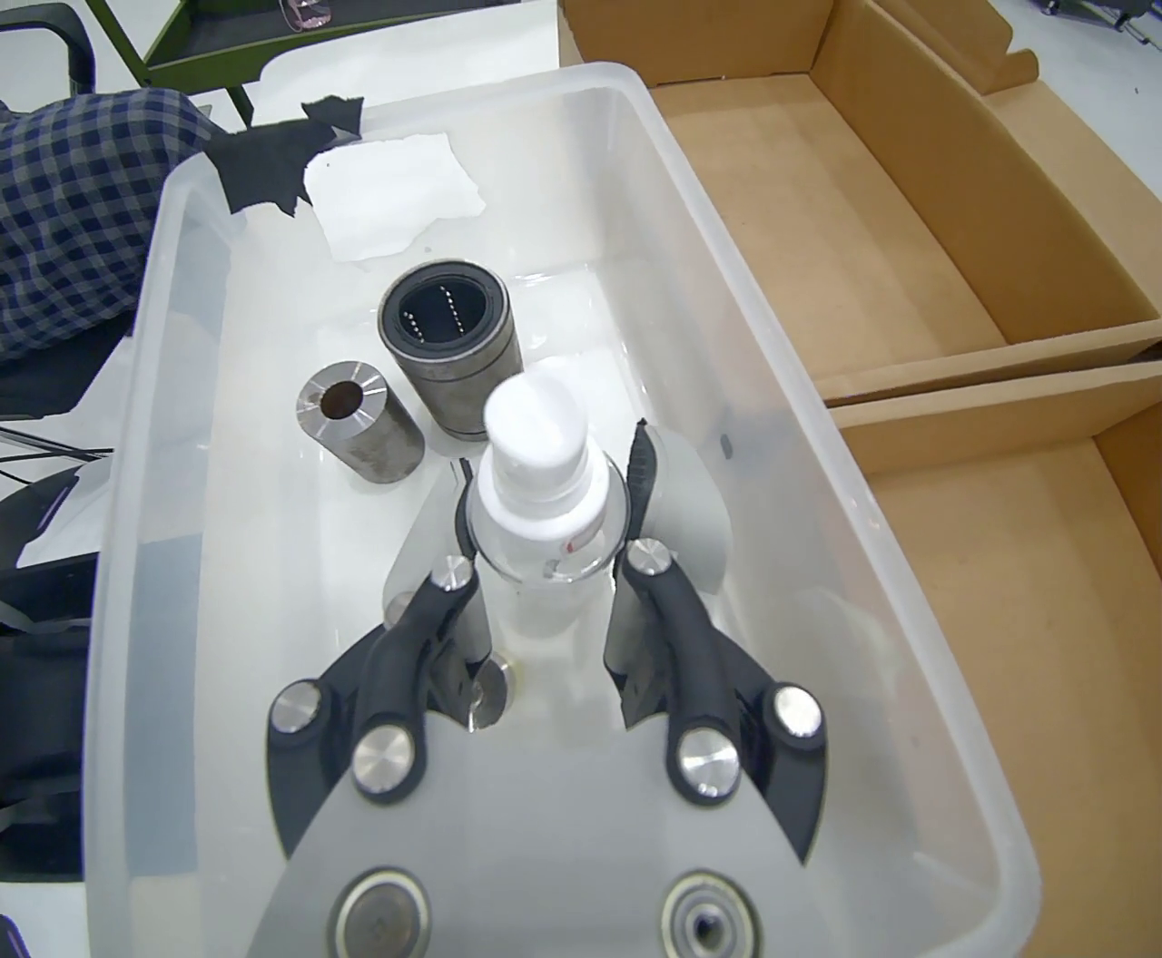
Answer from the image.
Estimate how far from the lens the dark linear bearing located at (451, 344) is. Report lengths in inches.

6.1 inches

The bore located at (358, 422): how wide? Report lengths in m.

0.035 metres

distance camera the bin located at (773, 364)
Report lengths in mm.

119 millimetres

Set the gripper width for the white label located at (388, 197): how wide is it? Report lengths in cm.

4.6 centimetres

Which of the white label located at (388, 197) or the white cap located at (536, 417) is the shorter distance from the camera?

the white cap

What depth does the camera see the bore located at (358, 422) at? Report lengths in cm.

16.9 centimetres

